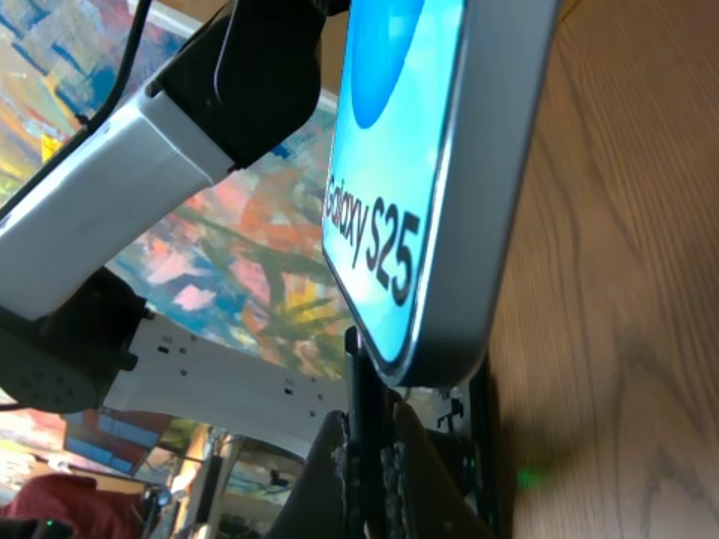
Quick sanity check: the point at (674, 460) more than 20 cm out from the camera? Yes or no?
yes
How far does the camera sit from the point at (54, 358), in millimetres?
Close to 307 mm.
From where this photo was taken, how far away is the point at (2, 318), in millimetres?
288 mm from the camera.
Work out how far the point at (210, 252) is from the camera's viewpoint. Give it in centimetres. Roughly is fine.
It's roughly 120 cm from the lens.
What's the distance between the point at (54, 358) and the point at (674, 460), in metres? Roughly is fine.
Approximately 0.42 m.
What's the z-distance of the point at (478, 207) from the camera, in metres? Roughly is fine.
The camera is 0.04 m from the point at (478, 207).
